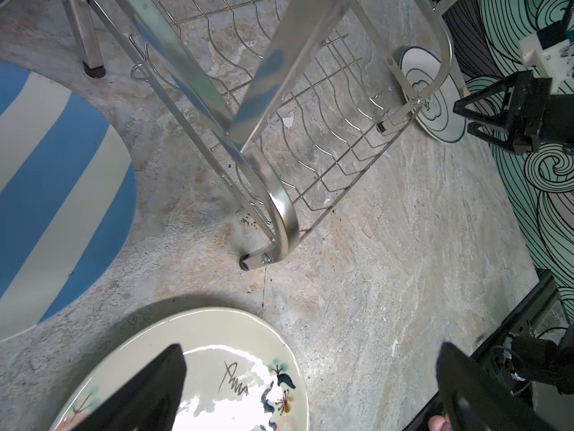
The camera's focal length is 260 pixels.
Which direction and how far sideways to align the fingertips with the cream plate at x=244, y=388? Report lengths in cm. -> Left 6.0 centimetres
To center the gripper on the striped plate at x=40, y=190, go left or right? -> Left
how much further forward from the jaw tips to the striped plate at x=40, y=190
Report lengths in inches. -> 5.1 inches
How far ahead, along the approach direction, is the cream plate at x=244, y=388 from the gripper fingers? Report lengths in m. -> 0.087 metres
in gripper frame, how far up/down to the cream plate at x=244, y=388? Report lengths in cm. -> Down 16.7 centimetres
